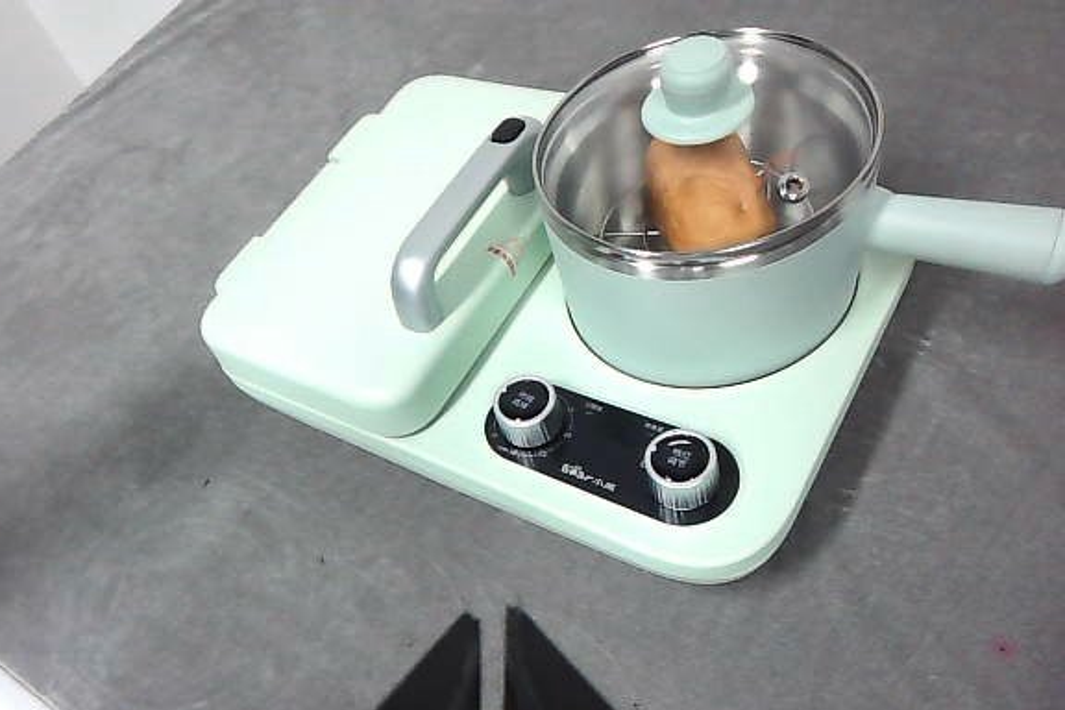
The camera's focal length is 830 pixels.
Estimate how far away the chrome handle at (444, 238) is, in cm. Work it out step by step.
Actual size ≈ 13.1 cm
Edges: (399, 318), (516, 116)
Size in the image = √((516 - 399)² + (318 - 116)²) = 233 px
Distance = focal length × actual size / size in the image = 830 × 13.1 / 233 = 46.7 cm
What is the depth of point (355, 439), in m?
0.473
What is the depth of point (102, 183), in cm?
76.4
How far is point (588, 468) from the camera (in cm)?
40.8
